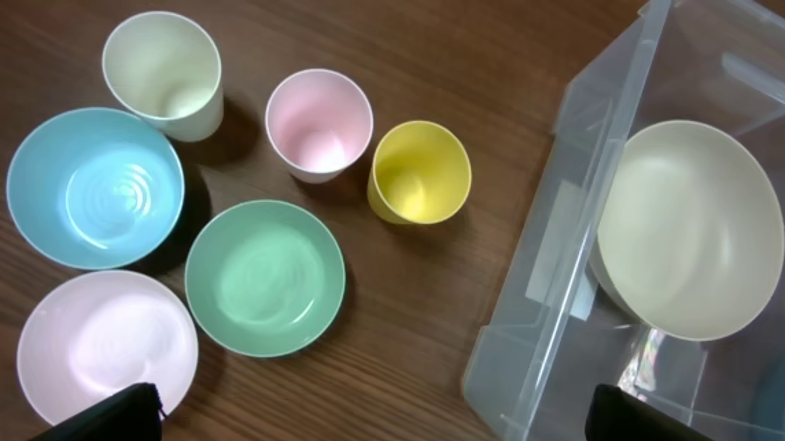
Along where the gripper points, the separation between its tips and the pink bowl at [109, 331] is 22 cm.
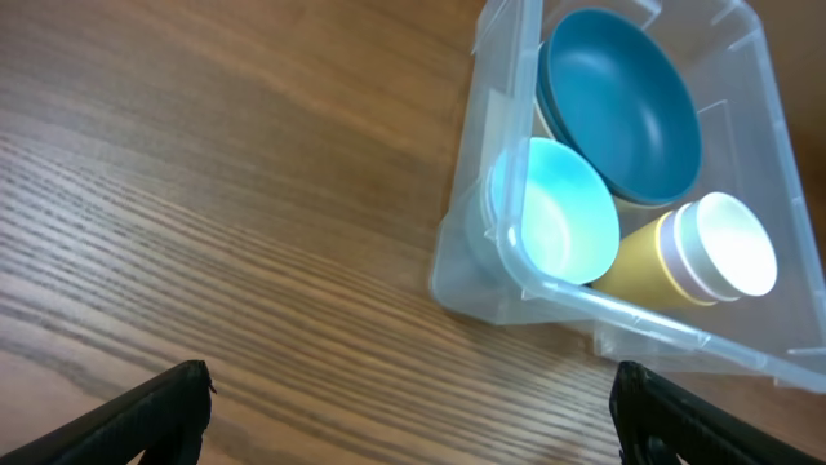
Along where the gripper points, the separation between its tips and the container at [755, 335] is 19 cm.
